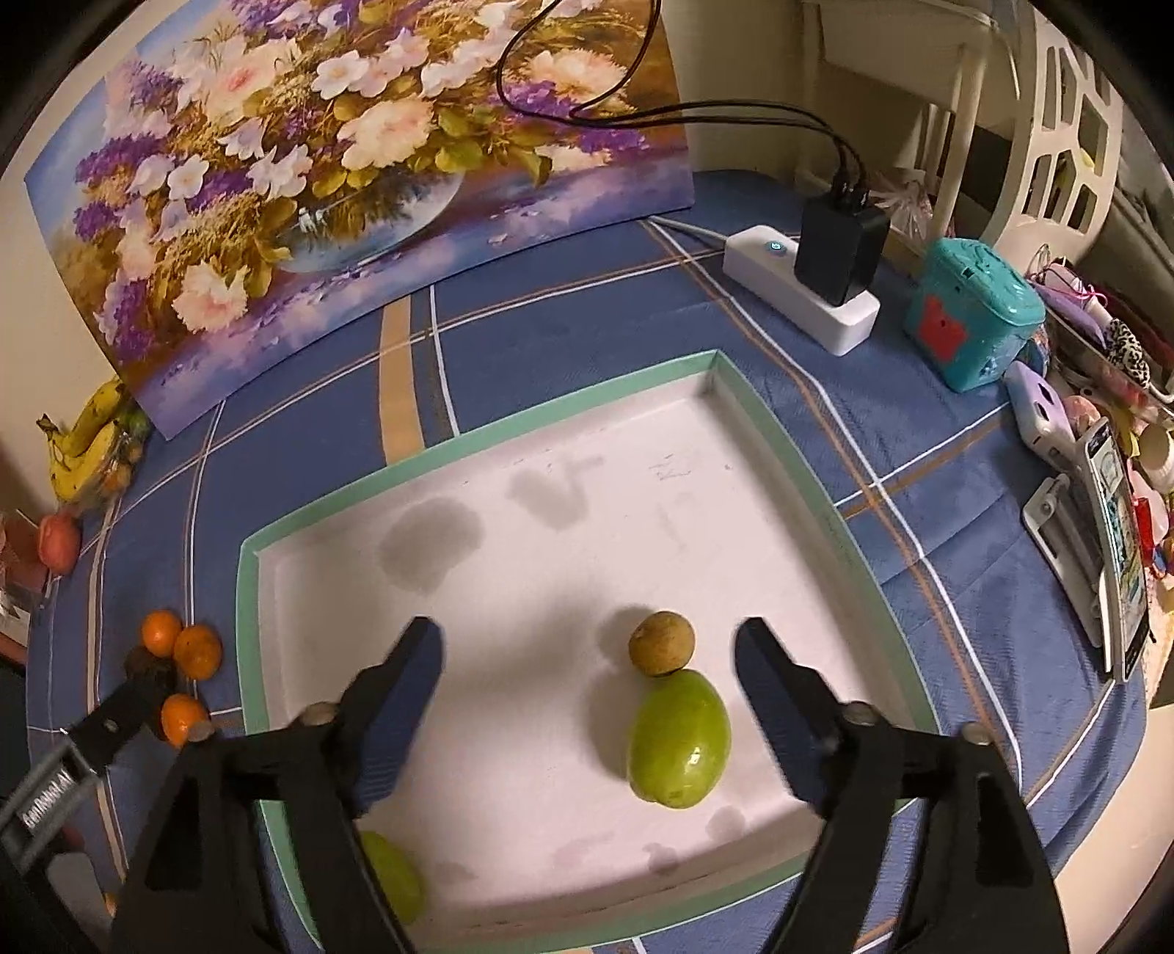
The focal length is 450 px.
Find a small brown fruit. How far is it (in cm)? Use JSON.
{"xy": [661, 644], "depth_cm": 16.6}
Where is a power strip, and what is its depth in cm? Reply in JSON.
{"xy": [800, 287], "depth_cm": 24.6}
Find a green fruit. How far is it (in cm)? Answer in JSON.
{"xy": [679, 738], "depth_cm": 13.5}
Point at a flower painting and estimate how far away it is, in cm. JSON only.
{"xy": [353, 169], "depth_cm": 24.3}
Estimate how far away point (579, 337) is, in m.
0.28
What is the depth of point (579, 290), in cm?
30.3
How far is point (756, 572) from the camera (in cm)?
19.5
